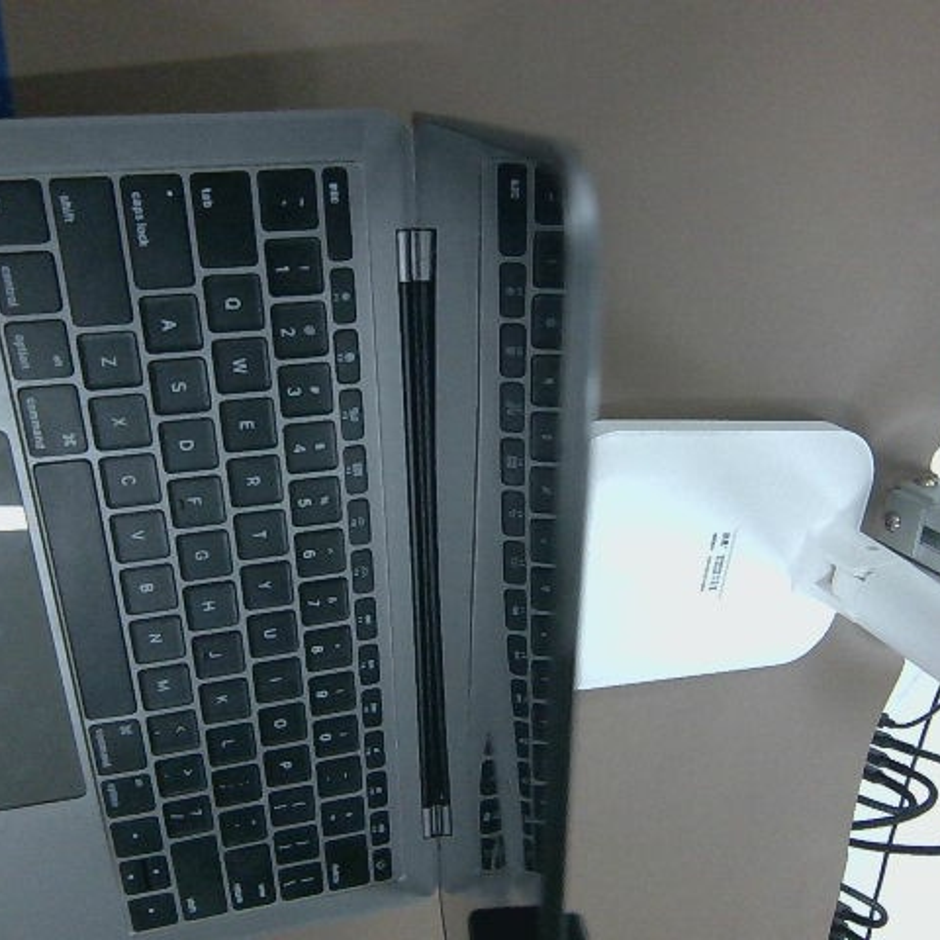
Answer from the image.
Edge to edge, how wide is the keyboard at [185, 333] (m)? 0.108 meters
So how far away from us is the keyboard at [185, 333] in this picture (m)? 0.285 meters
